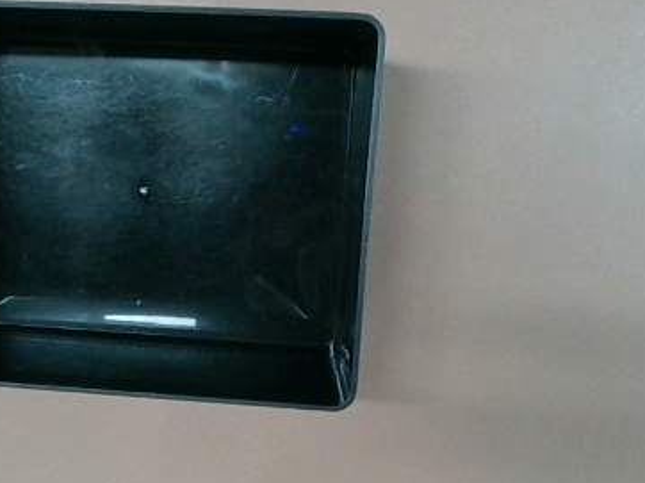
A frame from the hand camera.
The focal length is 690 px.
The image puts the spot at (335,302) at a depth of 522mm.
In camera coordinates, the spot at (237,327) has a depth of 525mm.
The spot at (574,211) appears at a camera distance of 515mm.
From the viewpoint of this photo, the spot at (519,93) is 501mm away.
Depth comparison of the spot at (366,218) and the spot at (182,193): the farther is the spot at (182,193).
